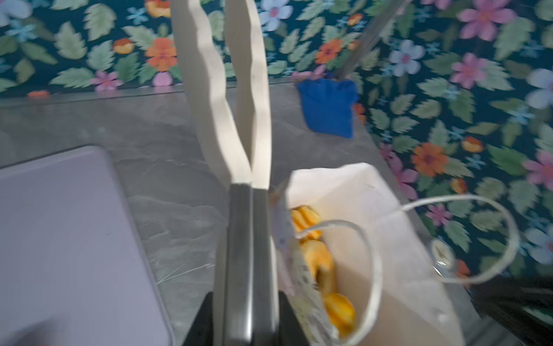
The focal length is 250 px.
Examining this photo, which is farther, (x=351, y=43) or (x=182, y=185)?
(x=351, y=43)

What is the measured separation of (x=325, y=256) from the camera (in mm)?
407

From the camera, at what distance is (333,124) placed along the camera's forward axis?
0.716m

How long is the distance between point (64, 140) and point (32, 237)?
17.5 cm

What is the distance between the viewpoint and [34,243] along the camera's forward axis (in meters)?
0.353

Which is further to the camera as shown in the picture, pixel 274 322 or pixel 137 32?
pixel 137 32

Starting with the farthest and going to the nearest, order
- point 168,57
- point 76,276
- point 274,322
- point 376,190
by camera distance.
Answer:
1. point 168,57
2. point 76,276
3. point 376,190
4. point 274,322

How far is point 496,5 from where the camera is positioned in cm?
56.6

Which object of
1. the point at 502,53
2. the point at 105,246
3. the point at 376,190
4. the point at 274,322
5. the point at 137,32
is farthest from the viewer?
the point at 502,53

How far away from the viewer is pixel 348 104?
749mm

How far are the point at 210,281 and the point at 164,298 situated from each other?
0.079 metres

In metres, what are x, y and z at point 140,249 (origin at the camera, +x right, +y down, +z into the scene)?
(-0.236, 0.123, 0.413)

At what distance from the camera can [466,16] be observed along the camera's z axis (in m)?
0.607

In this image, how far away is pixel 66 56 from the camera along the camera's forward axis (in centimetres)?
43.2

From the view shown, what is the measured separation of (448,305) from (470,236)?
512 millimetres

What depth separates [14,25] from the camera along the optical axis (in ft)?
1.168

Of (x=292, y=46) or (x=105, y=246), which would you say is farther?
(x=292, y=46)

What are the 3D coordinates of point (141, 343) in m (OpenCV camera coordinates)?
(-0.205, 0.241, 0.366)

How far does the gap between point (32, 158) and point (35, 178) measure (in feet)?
0.139

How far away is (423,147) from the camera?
74.7 centimetres

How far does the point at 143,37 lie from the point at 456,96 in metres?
0.731

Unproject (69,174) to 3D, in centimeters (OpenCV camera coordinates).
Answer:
(-37.4, 0.3, 41.3)

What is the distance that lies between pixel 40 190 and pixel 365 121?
0.872 meters
